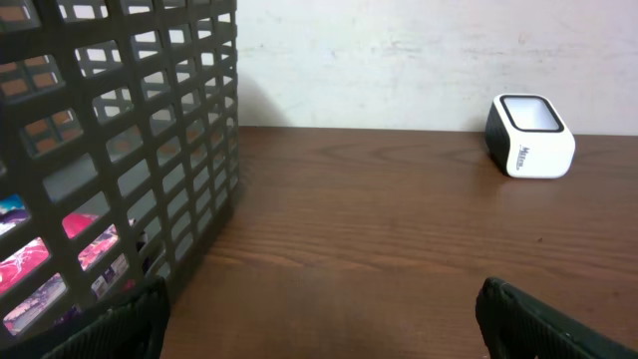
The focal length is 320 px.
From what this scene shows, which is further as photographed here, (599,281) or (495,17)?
(495,17)

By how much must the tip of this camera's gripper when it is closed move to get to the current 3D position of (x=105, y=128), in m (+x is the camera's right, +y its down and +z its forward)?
(-0.107, -0.059, 0.066)

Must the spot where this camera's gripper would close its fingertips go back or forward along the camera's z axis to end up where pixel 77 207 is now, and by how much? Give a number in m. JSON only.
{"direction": "forward", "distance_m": 0.057}

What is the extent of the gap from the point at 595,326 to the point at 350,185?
28.2 centimetres

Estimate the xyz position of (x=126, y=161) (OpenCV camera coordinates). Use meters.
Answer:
(-0.110, -0.010, 0.181)

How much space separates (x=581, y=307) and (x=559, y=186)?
21.5 centimetres

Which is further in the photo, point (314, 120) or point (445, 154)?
point (314, 120)

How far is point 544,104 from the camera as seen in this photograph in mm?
478

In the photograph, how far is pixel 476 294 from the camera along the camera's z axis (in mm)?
291

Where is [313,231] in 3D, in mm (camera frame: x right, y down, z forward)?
(-9, 59, 364)

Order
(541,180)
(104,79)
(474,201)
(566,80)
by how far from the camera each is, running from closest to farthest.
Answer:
(104,79)
(474,201)
(541,180)
(566,80)

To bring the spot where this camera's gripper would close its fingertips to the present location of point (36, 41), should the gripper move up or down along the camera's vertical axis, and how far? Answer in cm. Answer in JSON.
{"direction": "up", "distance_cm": 8.5}

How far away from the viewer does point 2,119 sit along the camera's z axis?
0.113 metres

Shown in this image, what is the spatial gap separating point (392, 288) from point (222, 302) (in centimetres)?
15.3

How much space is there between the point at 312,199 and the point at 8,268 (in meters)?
0.286

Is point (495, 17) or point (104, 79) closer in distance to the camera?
point (104, 79)

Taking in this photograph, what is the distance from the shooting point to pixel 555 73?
53.7 centimetres

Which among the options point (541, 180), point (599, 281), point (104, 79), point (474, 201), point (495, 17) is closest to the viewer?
point (104, 79)

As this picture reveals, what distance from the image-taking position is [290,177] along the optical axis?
1.526 feet

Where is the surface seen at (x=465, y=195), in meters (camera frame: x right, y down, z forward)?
(0.187, 0.022, 0.421)

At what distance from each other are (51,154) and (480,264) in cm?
34.3

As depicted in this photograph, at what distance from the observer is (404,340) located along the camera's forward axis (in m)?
0.255

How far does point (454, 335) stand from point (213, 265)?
0.742 ft

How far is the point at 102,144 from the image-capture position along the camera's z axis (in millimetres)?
161

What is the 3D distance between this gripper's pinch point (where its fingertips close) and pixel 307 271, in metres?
0.228

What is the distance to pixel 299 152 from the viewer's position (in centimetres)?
53.0

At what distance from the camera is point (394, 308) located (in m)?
0.279
